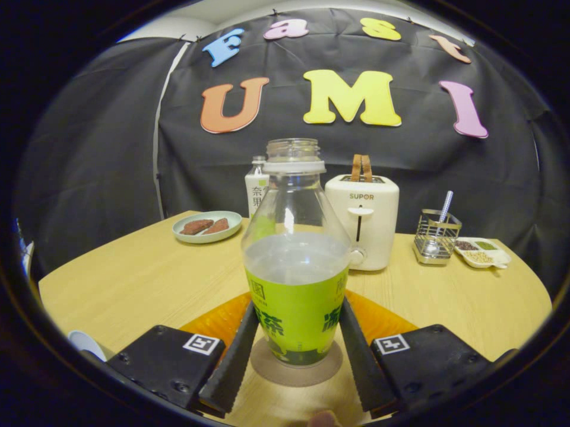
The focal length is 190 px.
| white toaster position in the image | (362,228) |
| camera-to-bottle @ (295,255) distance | 8.8 centimeters |
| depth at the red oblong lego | not in frame |
